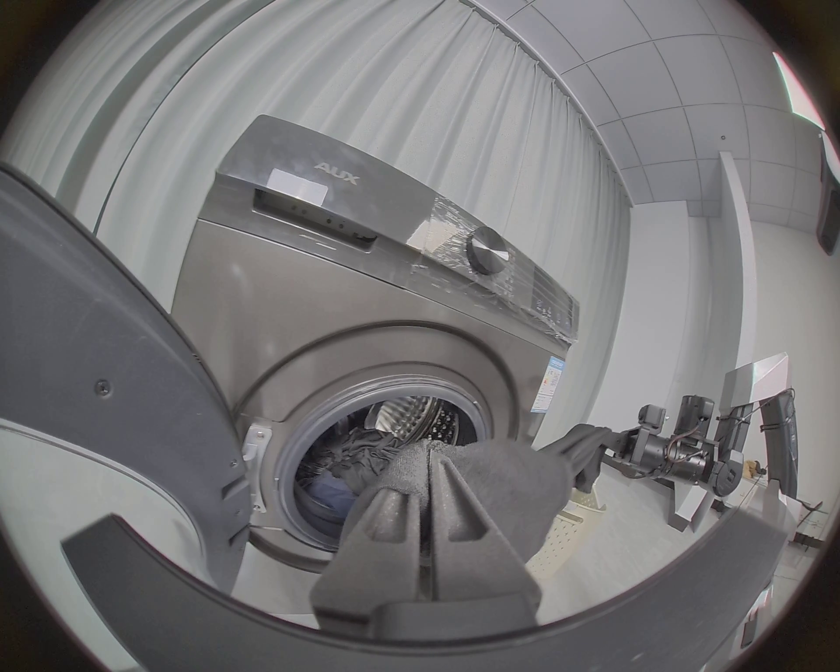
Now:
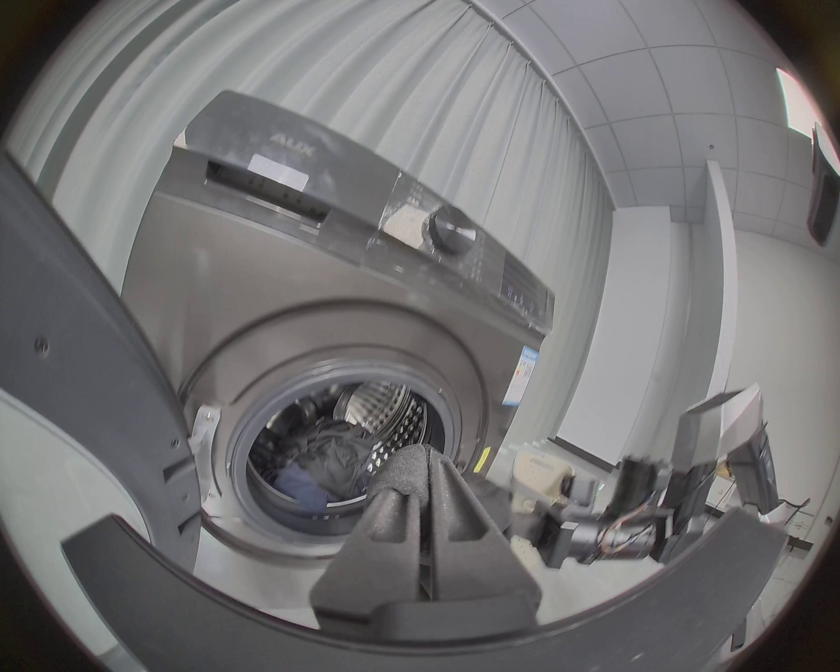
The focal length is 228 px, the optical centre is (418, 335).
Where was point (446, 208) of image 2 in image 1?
[482, 229]
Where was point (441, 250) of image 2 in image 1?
[477, 271]
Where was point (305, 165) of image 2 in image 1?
[350, 193]
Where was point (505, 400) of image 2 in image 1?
[533, 409]
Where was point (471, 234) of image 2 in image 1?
[505, 254]
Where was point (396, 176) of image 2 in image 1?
[434, 200]
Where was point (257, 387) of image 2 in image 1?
[307, 405]
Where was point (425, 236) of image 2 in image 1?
[462, 258]
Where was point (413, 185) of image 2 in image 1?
[450, 208]
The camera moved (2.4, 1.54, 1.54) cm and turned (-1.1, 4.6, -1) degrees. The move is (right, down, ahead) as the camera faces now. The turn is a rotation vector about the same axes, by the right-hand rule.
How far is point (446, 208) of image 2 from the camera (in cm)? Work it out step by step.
In image 1: (482, 229)
Lens distortion: too large to triangulate
Depth ≈ 23.4 cm
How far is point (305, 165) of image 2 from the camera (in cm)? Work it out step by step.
In image 1: (350, 193)
Lens distortion: too large to triangulate
Depth ≈ 15.7 cm
